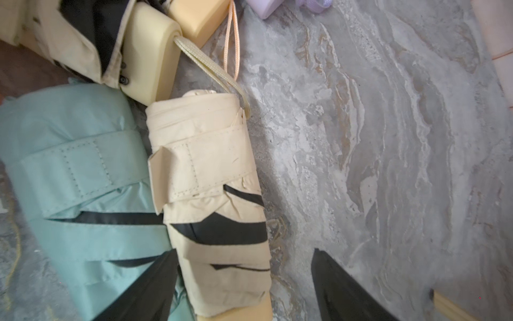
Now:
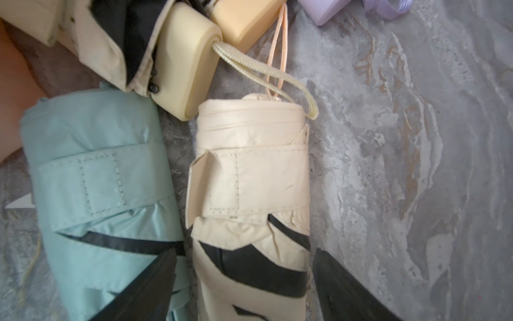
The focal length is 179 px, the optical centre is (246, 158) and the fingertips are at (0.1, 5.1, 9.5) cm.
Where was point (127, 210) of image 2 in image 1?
[115, 189]
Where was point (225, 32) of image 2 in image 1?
[184, 27]
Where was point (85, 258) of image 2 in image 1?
[81, 236]
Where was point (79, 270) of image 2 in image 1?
[77, 247]
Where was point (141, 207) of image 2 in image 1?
[127, 185]
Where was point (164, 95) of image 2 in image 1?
[135, 87]
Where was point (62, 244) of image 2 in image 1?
[56, 228]
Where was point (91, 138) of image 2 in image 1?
[70, 130]
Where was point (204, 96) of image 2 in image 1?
[171, 86]
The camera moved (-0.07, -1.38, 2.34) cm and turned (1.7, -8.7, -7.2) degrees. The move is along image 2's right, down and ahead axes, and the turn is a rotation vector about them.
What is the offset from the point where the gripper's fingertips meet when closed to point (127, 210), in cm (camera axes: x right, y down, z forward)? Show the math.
Match in image 1: (115, 189)
Lens distortion: small
Corrected for the turn = (115, 189) rotated by (-1.7, 8.7, 7.2) degrees = (150, 178)
Disparity in y = 178 − 210 = -32 px
Pixels from centre = 178 − 158 = 20 px
Depth = (focal length × move down − pixels from centre × move ahead) / disparity = (179 × (-1.38) − 20 × 2.34) / (-32) = (-247.02 − 46.8) / (-32) = -293.82 / (-32) = 9.2 cm
Right of the camera ≈ -6.1 cm
Down from the camera ≈ 2.5 cm
Offset = (right, down, depth) − fingertips = (-6.1, 2.5, 9.2) − (0.1, 5.1, 9.5) = (-6.2, -2.6, -0.3) cm
Between the fingers? no
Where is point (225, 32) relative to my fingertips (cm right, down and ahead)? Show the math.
Match in image 1: (184, 27)
Lens distortion: small
Corrected for the turn = (184, 27) rotated by (-1.7, 8.7, 7.2) degrees = (229, 34)
Disparity in x = 229 − 225 = 4 px, too small to triangulate
Depth by eye ≈ 10.4 cm
Right of the camera ≈ -1.2 cm
Down from the camera ≈ -6.8 cm
Offset = (right, down, depth) − fingertips = (-1.2, -6.8, 10.4) − (0.1, 5.1, 9.5) = (-1.3, -11.9, 0.9) cm
Between the fingers? no
